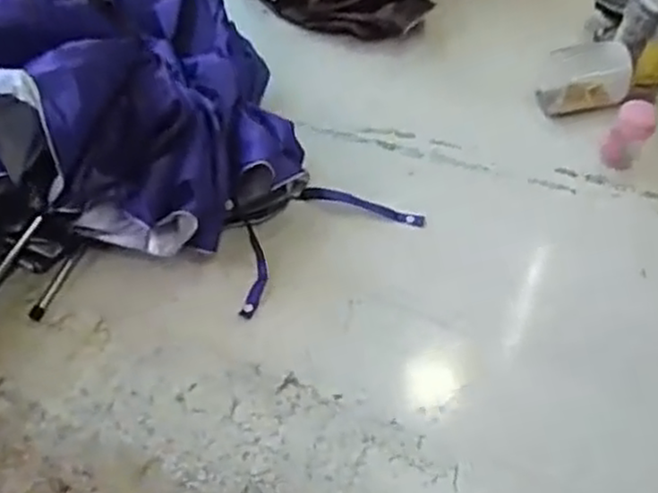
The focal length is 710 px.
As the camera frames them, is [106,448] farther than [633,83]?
No

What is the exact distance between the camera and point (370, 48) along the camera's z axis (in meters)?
1.114

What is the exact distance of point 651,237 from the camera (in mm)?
912

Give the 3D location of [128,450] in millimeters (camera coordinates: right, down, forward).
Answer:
(-200, 205, 681)

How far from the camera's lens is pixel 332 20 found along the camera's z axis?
112.4 cm

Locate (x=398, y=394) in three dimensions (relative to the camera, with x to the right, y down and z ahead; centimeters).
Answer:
(7.4, 16.0, 74.4)

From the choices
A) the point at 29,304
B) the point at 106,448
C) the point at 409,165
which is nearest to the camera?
the point at 106,448

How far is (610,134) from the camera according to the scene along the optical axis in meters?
0.993

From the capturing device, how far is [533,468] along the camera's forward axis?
2.300 feet

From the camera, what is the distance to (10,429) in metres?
0.683

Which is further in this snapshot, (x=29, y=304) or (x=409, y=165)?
(x=409, y=165)

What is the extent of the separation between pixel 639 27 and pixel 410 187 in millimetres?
387

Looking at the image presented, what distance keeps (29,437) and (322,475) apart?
0.293 m

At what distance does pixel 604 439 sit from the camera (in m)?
0.734

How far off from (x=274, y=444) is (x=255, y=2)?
0.736 meters

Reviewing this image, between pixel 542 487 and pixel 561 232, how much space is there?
0.359 meters

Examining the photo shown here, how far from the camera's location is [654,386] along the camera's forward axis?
0.787 meters

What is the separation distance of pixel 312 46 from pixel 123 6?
29.1 centimetres

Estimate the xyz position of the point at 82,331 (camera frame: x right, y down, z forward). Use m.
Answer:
(-0.268, 0.096, 0.768)

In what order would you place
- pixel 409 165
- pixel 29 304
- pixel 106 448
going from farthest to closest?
pixel 409 165, pixel 29 304, pixel 106 448

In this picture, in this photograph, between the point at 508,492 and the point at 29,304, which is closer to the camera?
the point at 508,492

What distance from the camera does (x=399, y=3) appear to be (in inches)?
42.99

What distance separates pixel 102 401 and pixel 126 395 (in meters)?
0.025
